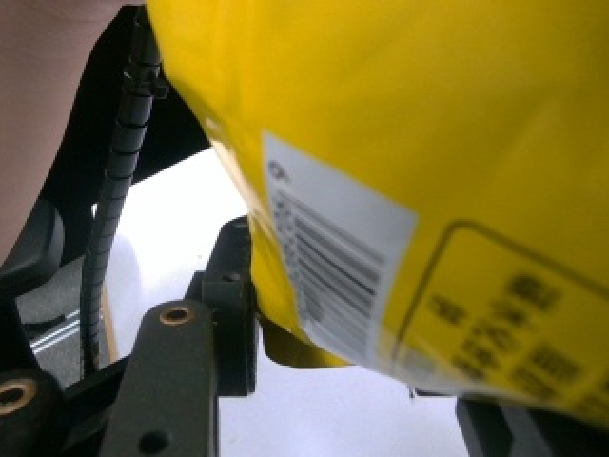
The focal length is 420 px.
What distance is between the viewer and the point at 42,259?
244mm

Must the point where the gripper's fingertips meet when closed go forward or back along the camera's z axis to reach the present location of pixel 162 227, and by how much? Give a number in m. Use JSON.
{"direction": "forward", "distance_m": 0.214}

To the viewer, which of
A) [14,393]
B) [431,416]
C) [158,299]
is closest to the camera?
[14,393]

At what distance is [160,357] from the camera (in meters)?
0.064

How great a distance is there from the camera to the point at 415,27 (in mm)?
39

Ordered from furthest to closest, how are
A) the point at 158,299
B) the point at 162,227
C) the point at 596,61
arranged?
the point at 162,227, the point at 158,299, the point at 596,61

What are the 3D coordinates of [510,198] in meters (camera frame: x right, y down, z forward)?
(0.020, -0.003, 0.041)

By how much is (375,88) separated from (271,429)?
198mm

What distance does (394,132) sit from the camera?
0.044 meters

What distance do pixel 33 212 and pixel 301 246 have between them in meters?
0.280

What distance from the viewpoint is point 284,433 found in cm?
20.0

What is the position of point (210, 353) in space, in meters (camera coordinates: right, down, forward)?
(-0.015, 0.020, 0.066)

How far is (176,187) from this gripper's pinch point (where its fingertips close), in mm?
275

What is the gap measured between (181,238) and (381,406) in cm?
18.9

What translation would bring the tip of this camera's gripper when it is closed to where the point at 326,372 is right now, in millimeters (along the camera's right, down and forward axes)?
(7, 69, 104)

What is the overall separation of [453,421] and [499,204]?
6.96 inches

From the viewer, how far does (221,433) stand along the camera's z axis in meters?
0.206

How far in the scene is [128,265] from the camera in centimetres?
30.6

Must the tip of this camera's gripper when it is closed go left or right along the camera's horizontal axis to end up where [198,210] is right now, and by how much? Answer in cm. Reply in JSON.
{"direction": "left", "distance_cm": 8.9}

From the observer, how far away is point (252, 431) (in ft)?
0.670

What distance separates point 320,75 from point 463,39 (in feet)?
0.048

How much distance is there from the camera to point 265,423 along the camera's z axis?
20.5 centimetres

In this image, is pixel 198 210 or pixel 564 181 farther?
pixel 198 210

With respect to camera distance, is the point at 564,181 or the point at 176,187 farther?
the point at 176,187

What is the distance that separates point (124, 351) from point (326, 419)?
136mm

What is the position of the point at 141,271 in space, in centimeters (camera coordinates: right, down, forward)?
(-12.0, 3.1, 29.9)

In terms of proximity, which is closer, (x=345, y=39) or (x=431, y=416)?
(x=345, y=39)
